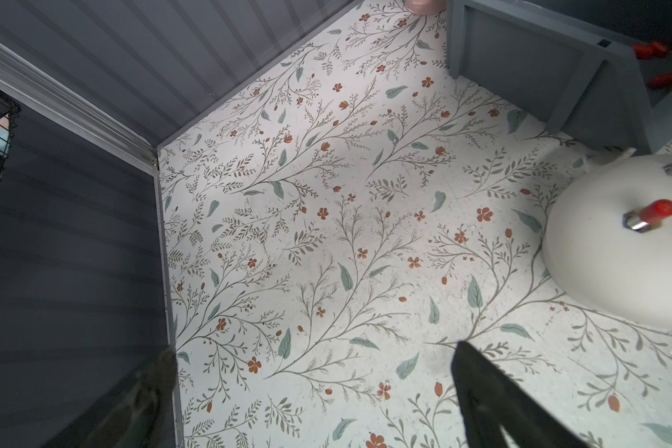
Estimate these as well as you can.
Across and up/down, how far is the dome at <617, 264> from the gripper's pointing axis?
To center the dome at <617, 264> on the tool axis, the gripper moves 20.9 cm right and 3.1 cm down.

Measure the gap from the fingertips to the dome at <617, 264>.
The gap from the gripper tips to the dome at <617, 264> is around 22.8 cm.

